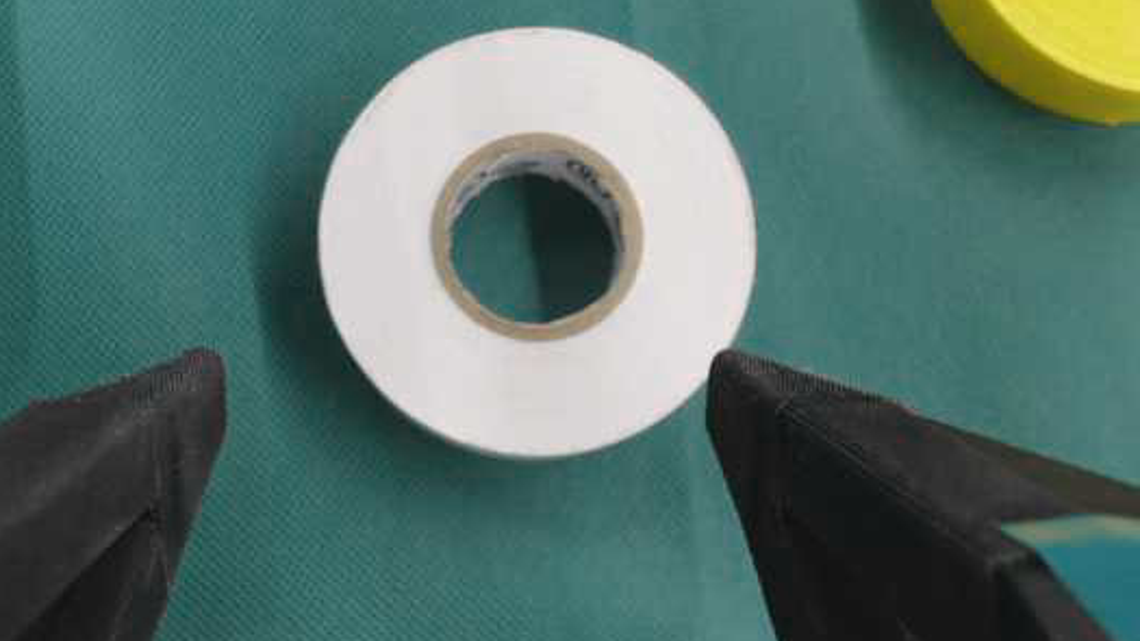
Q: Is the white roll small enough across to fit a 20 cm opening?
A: yes
